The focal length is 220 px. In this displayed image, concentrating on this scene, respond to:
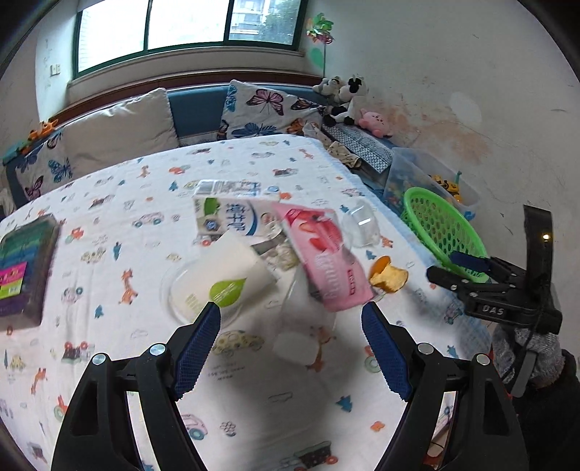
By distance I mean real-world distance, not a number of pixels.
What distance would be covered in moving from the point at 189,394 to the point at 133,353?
0.073m

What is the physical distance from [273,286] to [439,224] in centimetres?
49.8

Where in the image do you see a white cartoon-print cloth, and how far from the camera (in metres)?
[120, 188], 0.334 metres

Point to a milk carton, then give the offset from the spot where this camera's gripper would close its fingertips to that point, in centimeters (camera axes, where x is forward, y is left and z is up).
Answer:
[232,217], offset (14.2, 7.1, 7.2)

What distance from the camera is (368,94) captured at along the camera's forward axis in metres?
1.118

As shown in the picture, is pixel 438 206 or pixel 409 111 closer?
pixel 438 206

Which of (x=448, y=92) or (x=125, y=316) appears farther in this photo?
(x=448, y=92)

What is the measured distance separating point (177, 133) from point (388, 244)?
3.732 feet

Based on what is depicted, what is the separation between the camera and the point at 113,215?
0.288 m

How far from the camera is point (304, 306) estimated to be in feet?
0.656

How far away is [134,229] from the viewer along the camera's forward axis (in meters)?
0.277

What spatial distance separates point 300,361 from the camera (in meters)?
0.199

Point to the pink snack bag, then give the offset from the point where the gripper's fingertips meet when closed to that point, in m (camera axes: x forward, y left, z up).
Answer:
[322,257], offset (0.055, -0.028, 0.026)

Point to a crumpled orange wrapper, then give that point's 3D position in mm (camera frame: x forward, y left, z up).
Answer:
(388, 277), at (265, -127, -39)

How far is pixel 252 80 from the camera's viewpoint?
119.1 centimetres

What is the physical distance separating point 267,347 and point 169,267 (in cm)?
15.2

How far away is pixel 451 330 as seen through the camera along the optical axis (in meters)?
0.237

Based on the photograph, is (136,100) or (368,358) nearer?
(368,358)

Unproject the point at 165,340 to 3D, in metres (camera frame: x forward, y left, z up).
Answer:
(0.188, 0.126, -0.096)

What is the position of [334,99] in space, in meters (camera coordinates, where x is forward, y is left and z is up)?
(1.180, -0.291, 0.943)

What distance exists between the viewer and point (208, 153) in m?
0.452

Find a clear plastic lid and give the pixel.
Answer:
[360,225]
